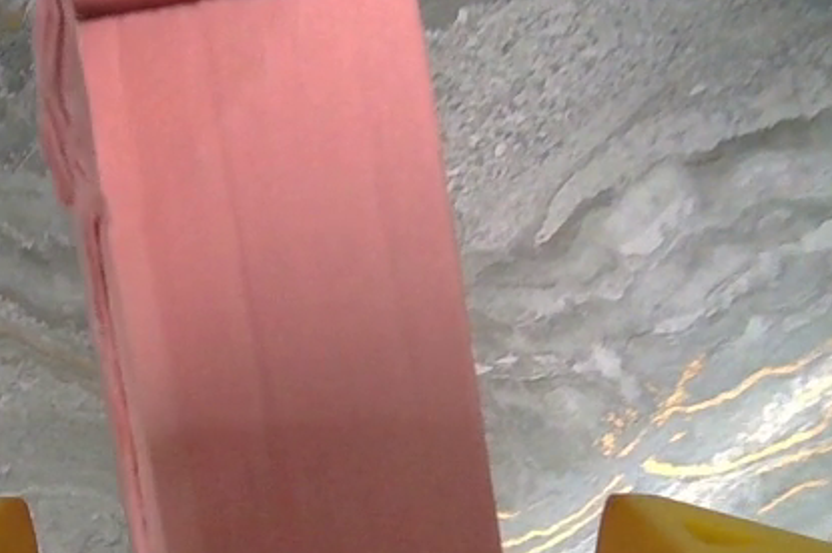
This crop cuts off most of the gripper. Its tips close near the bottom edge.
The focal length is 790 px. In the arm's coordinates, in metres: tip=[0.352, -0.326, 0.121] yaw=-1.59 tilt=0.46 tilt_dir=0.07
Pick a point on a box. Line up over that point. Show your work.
Box: pixel (273, 347)
Where the gripper would land: (313, 543)
Offset right in the image ≈ -0.003 m
Offset up in the image ≈ 0.025 m
Image right, in the arm's axes = (cos(yaw), sin(yaw)) = (cos(-1.59), sin(-1.59)) = (-0.019, -1.000)
Image up, in the arm's axes = (-sin(yaw), cos(yaw)) = (1.000, -0.019)
Move = offset right × image right + offset up × image up = -0.003 × (-0.019, -1.000) + 0.025 × (1.000, -0.019) = (0.025, 0.003) m
Target = tip + move = (0.352, -0.326) + (0.025, 0.003) = (0.377, -0.323) m
Length of the move = √(0.025² + 0.003²) = 0.025 m
Lined up before moving (within 0.02 m)? 0.025 ≥ 0.02, so no
